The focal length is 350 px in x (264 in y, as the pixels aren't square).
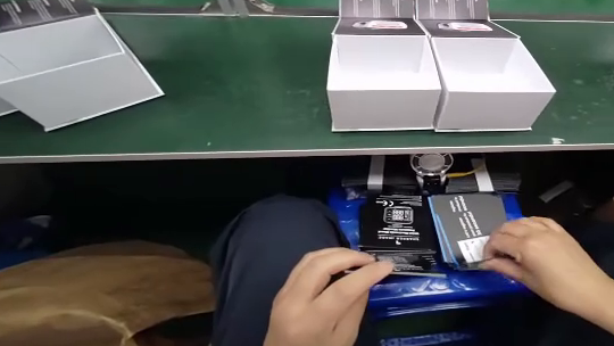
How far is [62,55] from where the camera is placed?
45.4 centimetres

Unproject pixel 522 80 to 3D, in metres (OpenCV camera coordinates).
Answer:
(0.216, -0.119, 0.307)

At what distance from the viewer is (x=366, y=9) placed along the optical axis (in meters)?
0.472

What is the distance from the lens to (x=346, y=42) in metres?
0.381

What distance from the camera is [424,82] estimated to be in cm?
33.3

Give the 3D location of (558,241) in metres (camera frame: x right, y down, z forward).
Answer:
(0.251, 0.096, 0.342)

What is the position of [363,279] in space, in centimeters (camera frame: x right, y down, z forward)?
(4.6, 10.1, 29.8)

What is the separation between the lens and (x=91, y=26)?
0.454 metres

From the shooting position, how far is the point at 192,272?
63.9 cm

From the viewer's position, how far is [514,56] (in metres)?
0.331

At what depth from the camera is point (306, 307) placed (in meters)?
0.298

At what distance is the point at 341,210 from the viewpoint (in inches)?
22.96
